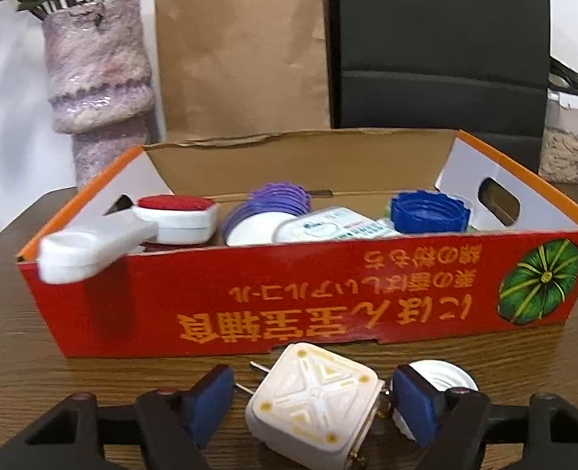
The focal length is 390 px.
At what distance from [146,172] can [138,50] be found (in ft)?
0.540

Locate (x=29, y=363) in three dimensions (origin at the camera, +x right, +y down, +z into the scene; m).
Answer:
(-0.171, 0.077, 0.204)

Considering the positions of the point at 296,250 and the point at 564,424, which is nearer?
the point at 564,424

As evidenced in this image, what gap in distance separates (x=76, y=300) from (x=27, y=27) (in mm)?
521

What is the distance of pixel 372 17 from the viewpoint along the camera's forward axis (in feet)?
1.181

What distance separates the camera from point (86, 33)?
34.3 cm

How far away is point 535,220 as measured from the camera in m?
0.236

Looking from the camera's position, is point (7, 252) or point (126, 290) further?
point (7, 252)

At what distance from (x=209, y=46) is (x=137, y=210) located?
0.916 ft

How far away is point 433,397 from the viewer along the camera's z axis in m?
0.103

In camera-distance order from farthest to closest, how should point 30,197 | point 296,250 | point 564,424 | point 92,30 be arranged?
point 30,197 → point 92,30 → point 296,250 → point 564,424

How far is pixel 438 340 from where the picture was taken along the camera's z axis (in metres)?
0.204

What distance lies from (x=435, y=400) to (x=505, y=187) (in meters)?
0.239

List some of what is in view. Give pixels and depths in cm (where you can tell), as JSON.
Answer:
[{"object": "red cardboard box", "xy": [317, 288], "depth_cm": 18.2}, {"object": "brown paper bag", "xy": [243, 47], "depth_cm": 41.3}, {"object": "purple vase", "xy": [99, 83], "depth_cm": 37.2}, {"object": "white ribbed cap", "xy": [438, 378]}, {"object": "cream plug adapter", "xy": [311, 407], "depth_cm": 12.7}]

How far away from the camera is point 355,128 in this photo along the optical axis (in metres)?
0.411

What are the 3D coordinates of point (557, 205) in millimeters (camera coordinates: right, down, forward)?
(175, -24, 214)

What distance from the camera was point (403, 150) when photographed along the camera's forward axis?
0.382 meters

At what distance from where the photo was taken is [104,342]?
0.650ft
